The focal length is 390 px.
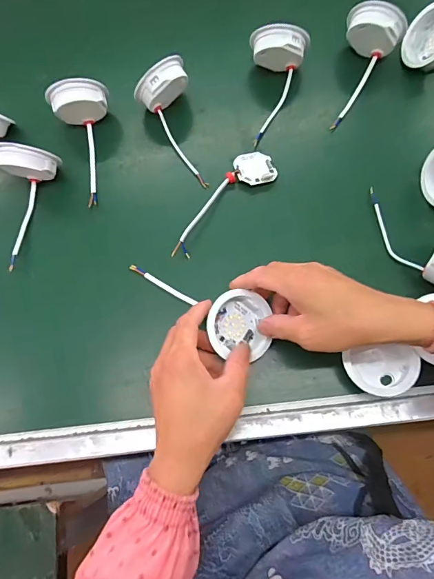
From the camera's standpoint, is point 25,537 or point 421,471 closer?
point 25,537

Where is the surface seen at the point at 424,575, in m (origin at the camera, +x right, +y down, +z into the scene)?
(0.125, 0.173, 0.235)

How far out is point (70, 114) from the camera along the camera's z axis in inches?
18.63

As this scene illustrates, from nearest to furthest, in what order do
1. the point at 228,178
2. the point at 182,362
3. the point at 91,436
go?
the point at 182,362 < the point at 91,436 < the point at 228,178

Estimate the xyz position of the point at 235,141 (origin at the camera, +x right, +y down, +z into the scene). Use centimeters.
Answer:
(2.4, -18.4, 48.5)

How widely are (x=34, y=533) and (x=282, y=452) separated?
29.3 centimetres

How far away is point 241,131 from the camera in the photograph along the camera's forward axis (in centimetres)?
48.9

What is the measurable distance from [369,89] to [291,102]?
0.102 meters

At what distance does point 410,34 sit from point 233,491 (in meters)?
0.620

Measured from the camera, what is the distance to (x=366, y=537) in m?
0.284

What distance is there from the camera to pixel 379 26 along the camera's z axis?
460 millimetres

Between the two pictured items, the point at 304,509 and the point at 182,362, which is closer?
the point at 182,362

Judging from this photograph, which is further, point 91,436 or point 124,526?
point 91,436

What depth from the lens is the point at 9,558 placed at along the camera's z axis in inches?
15.34

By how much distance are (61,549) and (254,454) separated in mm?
235

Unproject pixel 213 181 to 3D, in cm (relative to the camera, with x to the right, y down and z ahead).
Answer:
(-0.4, -13.0, 47.0)

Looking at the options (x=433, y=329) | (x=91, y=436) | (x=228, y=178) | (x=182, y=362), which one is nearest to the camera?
(x=433, y=329)

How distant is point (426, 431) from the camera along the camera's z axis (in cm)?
104.3

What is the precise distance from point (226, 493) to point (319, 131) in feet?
1.513

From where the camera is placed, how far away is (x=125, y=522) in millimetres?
299

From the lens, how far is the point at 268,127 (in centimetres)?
49.0

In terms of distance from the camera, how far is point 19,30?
3.129 feet

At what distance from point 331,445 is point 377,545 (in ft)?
0.748
